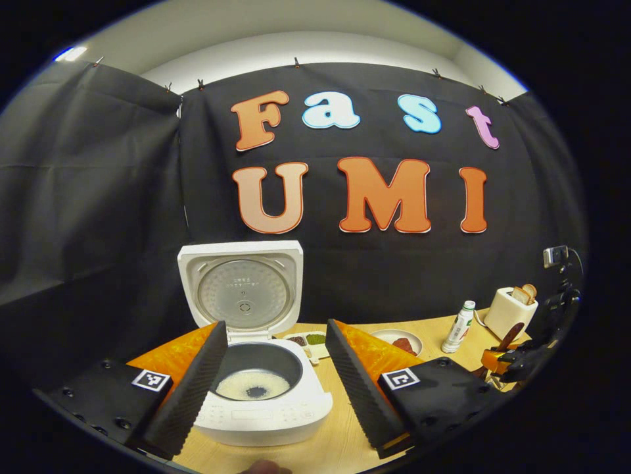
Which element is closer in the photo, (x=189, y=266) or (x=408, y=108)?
(x=189, y=266)

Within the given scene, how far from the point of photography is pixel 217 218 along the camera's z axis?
87.8 cm

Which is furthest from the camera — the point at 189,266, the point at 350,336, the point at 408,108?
the point at 408,108

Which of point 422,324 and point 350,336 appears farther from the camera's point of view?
point 422,324

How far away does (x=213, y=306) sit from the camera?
14.58 inches

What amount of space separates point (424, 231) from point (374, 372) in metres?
0.763

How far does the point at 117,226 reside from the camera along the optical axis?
0.480 meters

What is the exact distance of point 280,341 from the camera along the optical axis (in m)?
0.390

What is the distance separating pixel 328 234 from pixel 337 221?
0.064 meters

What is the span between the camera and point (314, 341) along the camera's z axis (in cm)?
61.9

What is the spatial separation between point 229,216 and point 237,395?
2.582 ft

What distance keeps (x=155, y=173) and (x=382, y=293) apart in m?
1.109

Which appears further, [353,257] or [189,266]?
[353,257]

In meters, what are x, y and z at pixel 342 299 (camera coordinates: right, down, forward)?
(0.116, 0.287, 0.821)

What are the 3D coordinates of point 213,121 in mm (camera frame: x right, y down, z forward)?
(-464, -656, 798)

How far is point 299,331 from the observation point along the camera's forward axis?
27.24 inches

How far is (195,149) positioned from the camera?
82.2 centimetres

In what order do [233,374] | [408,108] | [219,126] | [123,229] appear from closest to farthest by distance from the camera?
[233,374], [123,229], [408,108], [219,126]

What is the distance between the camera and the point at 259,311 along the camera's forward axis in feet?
1.286

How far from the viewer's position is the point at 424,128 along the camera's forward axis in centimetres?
67.3

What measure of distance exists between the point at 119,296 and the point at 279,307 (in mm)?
593

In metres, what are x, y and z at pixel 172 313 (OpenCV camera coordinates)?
(-0.600, 0.381, 0.697)

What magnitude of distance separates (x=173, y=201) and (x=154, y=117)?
1.709ft
